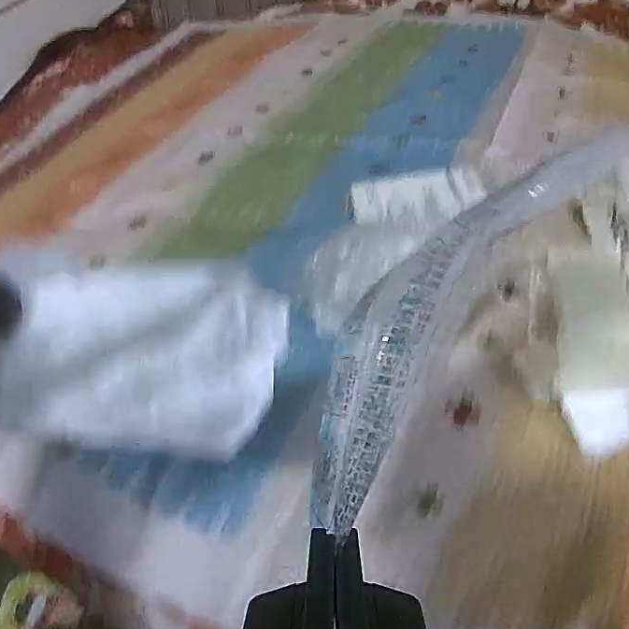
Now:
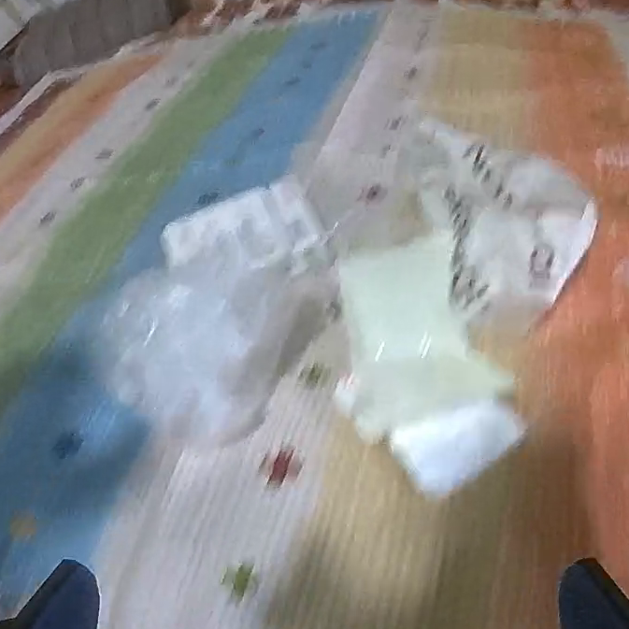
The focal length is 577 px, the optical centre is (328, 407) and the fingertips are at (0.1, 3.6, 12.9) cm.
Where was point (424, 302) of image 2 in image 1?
[607, 298]
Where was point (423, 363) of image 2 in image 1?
[604, 348]
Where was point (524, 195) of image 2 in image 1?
out of view
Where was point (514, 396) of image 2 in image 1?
out of view
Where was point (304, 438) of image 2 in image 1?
[481, 393]
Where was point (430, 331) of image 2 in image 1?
[613, 323]
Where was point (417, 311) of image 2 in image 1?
[601, 305]
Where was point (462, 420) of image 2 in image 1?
[615, 400]
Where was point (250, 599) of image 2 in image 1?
[434, 516]
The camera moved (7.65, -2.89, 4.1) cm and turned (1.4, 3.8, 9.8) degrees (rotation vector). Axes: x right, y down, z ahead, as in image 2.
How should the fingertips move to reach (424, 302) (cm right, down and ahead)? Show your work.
Same point in image 1: (607, 298)
Lens distortion: too large to triangulate
Estimated depth ≈ 23.7 cm
Right of the camera ≈ 4.1 cm
Down from the camera ≈ -4.4 cm
Offset = (right, down, depth) - fingertips = (4.1, -4.4, 23.7) - (0.1, 3.6, 12.9) = (4.0, -8.0, 10.8) cm
Between the fingers? no
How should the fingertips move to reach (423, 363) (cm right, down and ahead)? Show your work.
Same point in image 1: (604, 348)
Lens distortion: too large to triangulate
Estimated depth ≈ 23.8 cm
Right of the camera = (x - centre x) * depth / focal length = (423 - 328) * 23.8 / 577 = 3.9 cm
Down from the camera = (y - centre y) * depth / focal length = (363 - 407) * 23.8 / 577 = -1.8 cm
Offset = (right, down, depth) - fingertips = (3.9, -1.8, 23.8) - (0.1, 3.6, 12.9) = (3.8, -5.4, 10.9) cm
Between the fingers? no
